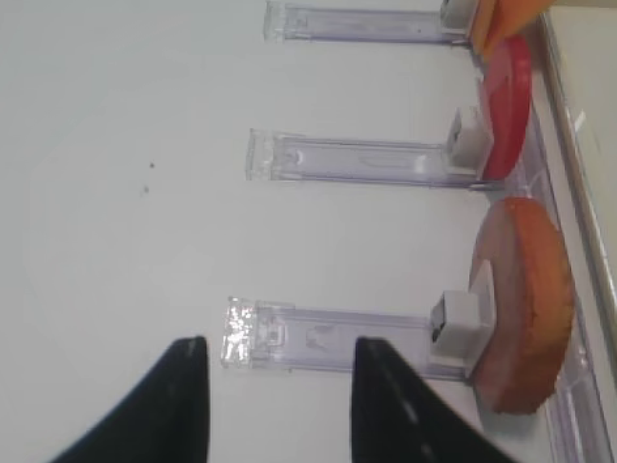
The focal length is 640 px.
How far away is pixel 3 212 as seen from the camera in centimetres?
35.9

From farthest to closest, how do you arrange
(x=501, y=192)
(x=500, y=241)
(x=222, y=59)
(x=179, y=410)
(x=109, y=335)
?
(x=222, y=59)
(x=501, y=192)
(x=109, y=335)
(x=500, y=241)
(x=179, y=410)

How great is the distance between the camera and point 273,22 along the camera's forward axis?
46.3cm

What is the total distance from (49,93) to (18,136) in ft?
0.128

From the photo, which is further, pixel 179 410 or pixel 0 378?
pixel 0 378

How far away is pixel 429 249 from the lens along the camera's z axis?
36.1 centimetres

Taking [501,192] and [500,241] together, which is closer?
[500,241]

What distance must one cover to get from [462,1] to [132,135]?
9.22 inches

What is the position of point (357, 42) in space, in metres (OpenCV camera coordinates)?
(0.035, -0.134, 0.455)

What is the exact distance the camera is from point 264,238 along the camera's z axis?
1.183ft

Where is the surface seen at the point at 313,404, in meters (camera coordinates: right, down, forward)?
(0.002, 0.083, 0.309)

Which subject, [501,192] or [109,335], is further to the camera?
[501,192]

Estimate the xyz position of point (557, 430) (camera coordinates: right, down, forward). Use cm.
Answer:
(11.3, 9.1, 30.3)

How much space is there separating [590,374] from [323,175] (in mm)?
175

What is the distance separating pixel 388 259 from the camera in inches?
14.03

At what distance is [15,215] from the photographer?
0.359 metres

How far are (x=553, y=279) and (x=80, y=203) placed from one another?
0.841 ft

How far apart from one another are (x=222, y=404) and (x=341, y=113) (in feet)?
0.670

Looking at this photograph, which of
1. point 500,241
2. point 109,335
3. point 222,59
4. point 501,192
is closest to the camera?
point 500,241

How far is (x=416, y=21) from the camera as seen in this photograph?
467 mm

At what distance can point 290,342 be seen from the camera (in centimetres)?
32.6

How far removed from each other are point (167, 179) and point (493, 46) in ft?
0.730

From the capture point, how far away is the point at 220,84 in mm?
426
